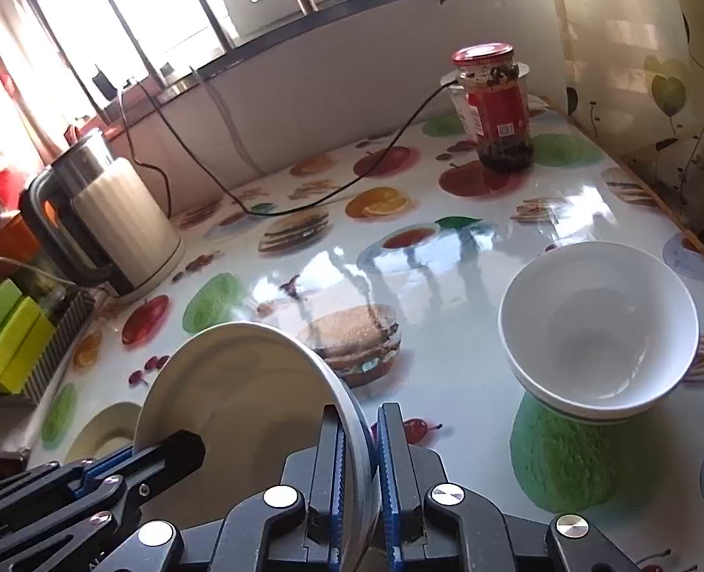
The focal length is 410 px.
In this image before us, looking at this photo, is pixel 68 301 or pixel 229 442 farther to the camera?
pixel 68 301

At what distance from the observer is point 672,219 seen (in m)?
0.270

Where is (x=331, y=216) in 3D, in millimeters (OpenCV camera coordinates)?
(-24, -83, 473)

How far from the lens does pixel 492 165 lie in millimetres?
416

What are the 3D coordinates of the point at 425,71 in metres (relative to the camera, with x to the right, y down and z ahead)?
(0.111, -0.326, 0.545)

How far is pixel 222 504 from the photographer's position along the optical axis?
0.505 feet

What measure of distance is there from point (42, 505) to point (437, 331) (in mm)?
268

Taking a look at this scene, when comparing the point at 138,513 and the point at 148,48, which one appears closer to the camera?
the point at 138,513

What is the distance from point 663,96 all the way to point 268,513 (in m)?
0.535

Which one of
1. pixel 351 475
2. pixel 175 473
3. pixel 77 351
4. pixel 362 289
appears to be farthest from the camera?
pixel 77 351

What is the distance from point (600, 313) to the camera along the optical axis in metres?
0.206

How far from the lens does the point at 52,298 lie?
567mm

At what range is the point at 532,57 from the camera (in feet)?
1.660

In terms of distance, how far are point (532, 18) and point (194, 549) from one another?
68.2cm

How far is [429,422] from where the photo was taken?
23.8 cm

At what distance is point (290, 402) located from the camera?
15.2 centimetres

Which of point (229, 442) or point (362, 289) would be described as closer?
point (229, 442)

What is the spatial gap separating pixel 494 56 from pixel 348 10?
0.285 meters

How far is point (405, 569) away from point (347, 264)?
33.7 centimetres

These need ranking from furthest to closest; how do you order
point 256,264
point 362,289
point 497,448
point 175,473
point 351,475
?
point 256,264 > point 362,289 > point 497,448 > point 175,473 > point 351,475

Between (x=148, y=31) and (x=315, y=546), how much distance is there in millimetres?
737

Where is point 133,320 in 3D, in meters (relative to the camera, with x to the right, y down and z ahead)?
(-0.293, 0.043, 0.484)

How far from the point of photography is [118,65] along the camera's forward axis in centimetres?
55.5
